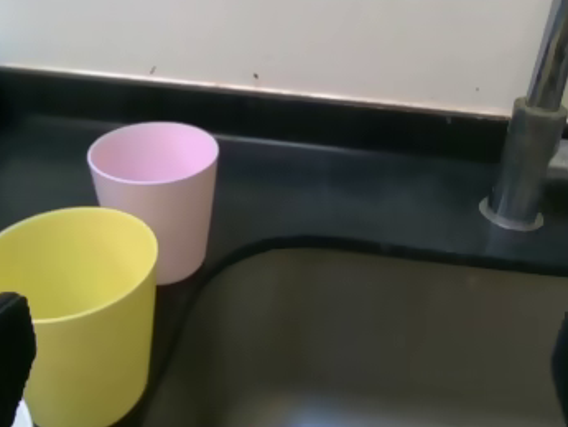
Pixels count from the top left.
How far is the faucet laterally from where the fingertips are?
17.1 cm right
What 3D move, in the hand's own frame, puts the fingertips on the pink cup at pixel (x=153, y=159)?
9.8 cm left, 9.9 cm down, 22.7 cm forward
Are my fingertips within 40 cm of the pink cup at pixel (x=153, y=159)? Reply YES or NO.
YES
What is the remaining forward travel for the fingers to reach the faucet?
about 26.5 cm
